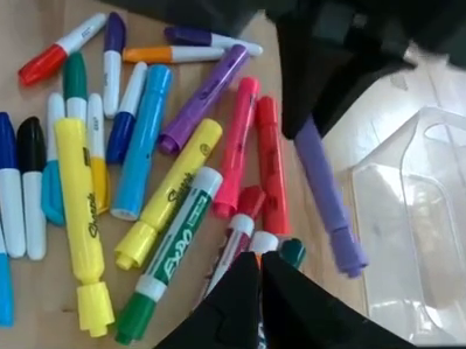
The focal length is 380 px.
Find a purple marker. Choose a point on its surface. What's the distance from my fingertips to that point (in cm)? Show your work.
Where the fingertips would meet: at (266, 270), depth ≈ 10.9 cm
Purple marker: at (327, 200), depth ≈ 23.1 cm
Ahead = object depth - fingertip depth = 23.1 - 10.9 = 12.2 cm
Right of the fingertips ≈ 4.9 cm
Down from the fingertips ≈ -2.2 cm
Distance = √(ahead² + right² + down²) = √(12.2² + 4.9² + (-2.2)²) = 13.3 cm
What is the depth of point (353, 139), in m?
0.354
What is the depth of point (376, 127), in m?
0.375
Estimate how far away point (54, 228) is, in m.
0.223
